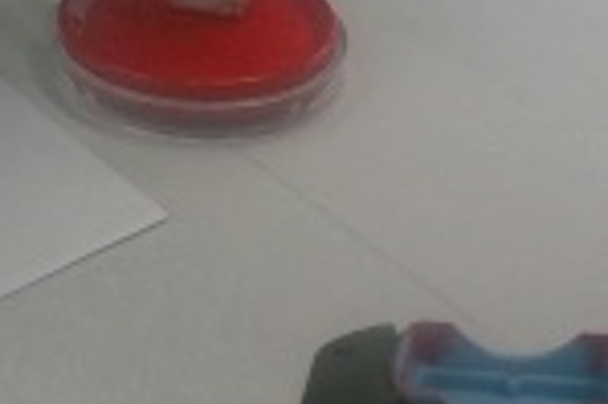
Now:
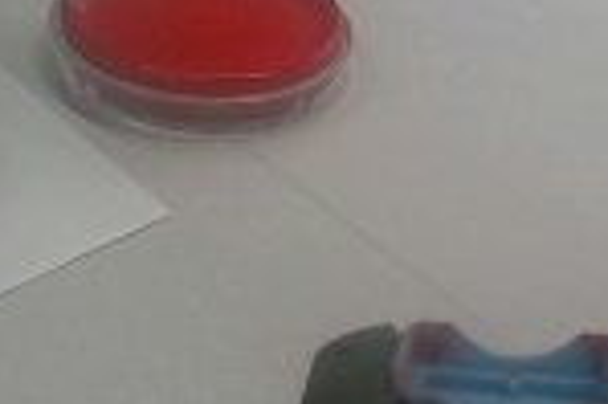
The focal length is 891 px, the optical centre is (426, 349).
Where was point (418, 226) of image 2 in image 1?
[413, 228]
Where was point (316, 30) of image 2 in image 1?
[312, 35]
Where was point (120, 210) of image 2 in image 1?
[118, 214]
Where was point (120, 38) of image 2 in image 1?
[117, 45]
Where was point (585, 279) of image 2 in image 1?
[580, 278]
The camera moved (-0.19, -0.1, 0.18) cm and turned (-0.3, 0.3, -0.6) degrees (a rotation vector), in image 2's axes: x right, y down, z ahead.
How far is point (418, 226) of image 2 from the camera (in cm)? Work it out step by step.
Match in image 1: (413, 228)
Lens distortion: small
Without the rotation = (413, 228) rotated by (0.3, -0.3, 0.6) degrees = (410, 223)
Shift in x = 410 - 418 = -8 px, too small to triangulate
Depth by eye ~ 21.6 cm
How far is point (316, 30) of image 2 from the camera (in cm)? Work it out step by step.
Match in image 1: (312, 35)
Lens distortion: small
Without the rotation = (312, 35) rotated by (0.3, -0.3, 0.6) degrees = (310, 28)
Shift in x = 310 - 316 = -6 px, too small to triangulate
Depth by eye ~ 24.3 cm
